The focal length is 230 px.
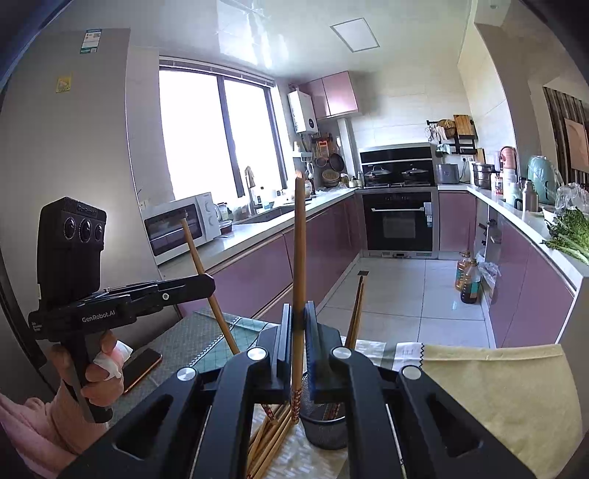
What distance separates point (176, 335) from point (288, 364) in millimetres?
563

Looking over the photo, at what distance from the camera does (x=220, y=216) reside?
1.543 m

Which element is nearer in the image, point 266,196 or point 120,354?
point 120,354

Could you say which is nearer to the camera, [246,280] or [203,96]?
[246,280]

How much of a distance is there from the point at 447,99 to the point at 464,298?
223.1cm

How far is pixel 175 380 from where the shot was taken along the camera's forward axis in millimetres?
60

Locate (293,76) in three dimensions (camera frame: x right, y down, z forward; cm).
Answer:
(-3.0, -208.1, 202.5)

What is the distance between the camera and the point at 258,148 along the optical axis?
2078mm

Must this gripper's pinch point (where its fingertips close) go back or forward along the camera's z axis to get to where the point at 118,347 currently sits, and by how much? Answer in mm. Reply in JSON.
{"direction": "forward", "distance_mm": 25}

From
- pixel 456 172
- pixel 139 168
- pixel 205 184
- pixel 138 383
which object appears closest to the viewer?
pixel 138 383

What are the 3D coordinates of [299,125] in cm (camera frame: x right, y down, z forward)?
(3.7, -145.0, 224.5)

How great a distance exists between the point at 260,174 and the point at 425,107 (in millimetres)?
2107

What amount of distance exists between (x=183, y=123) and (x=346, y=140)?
1965mm

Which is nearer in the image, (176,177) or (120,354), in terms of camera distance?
(120,354)

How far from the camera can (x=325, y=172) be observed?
2688 mm

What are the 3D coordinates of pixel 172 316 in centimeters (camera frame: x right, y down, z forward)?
(-38.4, 19.0, 61.2)

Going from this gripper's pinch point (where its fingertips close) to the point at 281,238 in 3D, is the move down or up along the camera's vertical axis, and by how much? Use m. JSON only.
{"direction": "up", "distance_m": 0.126}

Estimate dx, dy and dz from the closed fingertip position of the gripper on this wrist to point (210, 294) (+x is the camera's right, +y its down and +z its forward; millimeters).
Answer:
(-66, -7, 34)

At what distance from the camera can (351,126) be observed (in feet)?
8.133

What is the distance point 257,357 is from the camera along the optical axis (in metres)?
0.074

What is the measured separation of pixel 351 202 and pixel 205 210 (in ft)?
5.261

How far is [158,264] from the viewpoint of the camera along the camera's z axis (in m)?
0.841

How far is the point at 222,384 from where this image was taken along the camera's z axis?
2.40 inches

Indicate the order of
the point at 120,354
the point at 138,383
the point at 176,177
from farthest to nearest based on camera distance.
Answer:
the point at 176,177
the point at 138,383
the point at 120,354

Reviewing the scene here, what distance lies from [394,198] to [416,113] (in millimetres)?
1173

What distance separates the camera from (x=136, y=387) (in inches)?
13.19

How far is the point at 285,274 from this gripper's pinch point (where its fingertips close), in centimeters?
115.3
